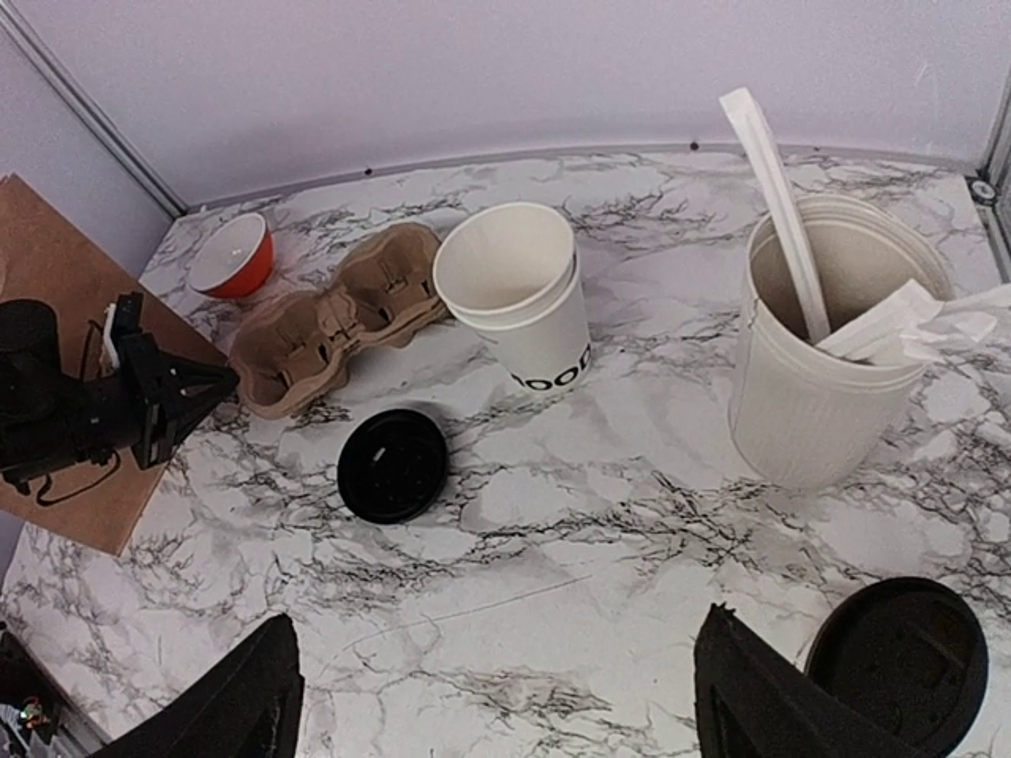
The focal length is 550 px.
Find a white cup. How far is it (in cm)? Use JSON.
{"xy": [507, 264], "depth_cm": 34.8}
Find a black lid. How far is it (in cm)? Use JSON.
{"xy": [395, 458], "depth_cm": 41.6}
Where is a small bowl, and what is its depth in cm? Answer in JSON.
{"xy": [233, 264], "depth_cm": 60.1}
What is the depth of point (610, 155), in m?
0.52
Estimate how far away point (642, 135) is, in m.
0.53
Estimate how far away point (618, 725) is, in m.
0.27
